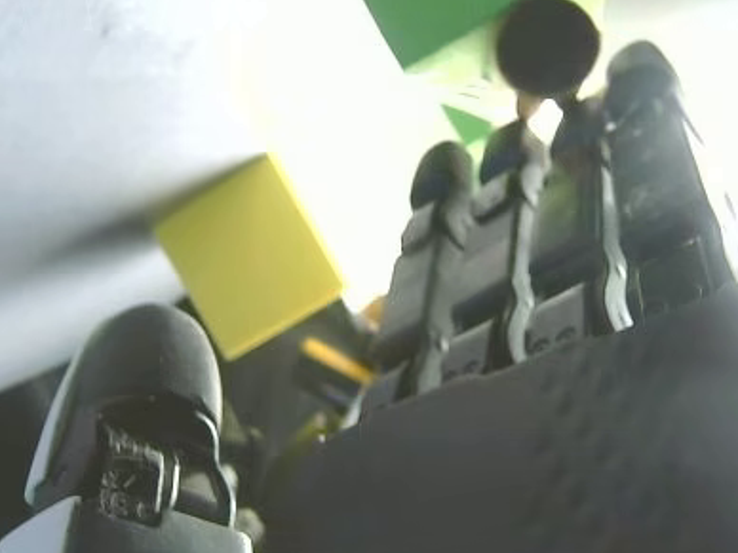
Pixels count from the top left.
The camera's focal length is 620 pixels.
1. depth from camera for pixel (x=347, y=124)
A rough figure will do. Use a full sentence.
In this image, the depth of pixel (x=347, y=124) is roughly 472 mm.
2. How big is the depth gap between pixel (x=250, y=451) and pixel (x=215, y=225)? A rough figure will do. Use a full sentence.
Measured from the camera, pixel (x=250, y=451) sits behind pixel (x=215, y=225) by 472 mm.
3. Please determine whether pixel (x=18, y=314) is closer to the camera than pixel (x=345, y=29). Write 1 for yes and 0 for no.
0
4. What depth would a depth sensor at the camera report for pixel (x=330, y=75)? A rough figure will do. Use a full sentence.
Relative to the camera, pixel (x=330, y=75) sits at a depth of 348 mm.
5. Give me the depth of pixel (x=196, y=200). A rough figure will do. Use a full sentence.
Along the camera's viewing axis, pixel (x=196, y=200) is 444 mm out.
